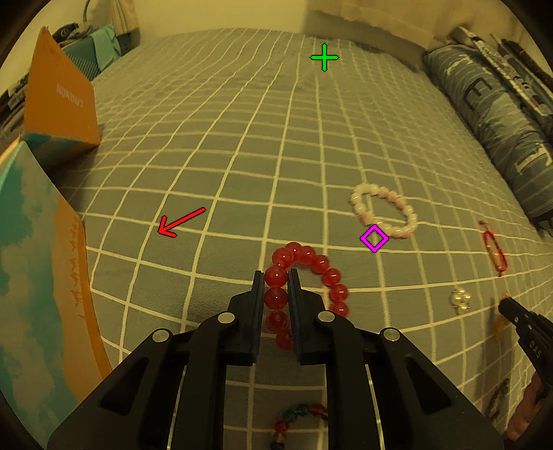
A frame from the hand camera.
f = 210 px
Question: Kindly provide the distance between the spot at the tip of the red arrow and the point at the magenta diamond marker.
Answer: 19.0cm

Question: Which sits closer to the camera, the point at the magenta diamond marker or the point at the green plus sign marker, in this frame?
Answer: The point at the magenta diamond marker is the nearer one.

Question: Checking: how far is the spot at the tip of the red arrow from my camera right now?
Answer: Depth: 16.3cm.

